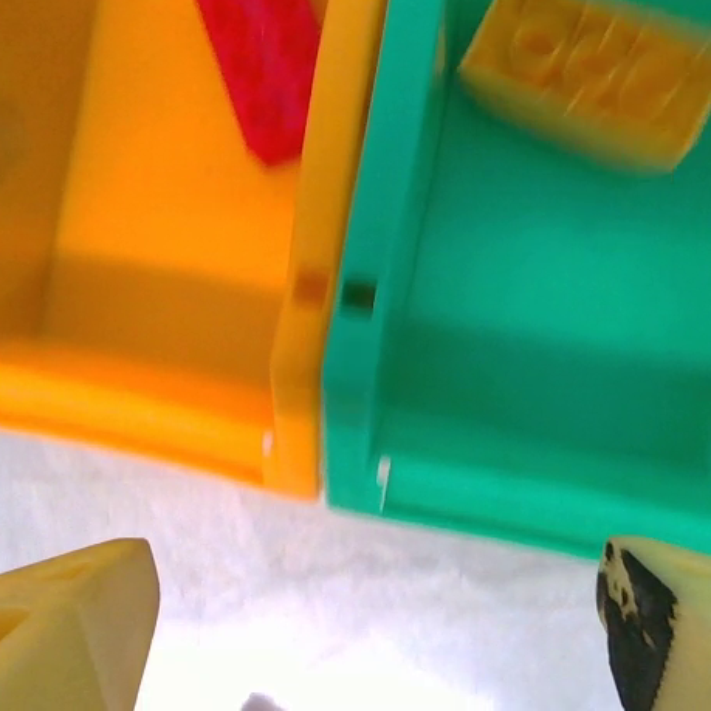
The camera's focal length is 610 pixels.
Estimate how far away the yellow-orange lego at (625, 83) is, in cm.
16.1
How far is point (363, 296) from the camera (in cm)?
11.6
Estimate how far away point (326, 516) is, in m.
0.199
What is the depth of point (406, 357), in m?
0.191
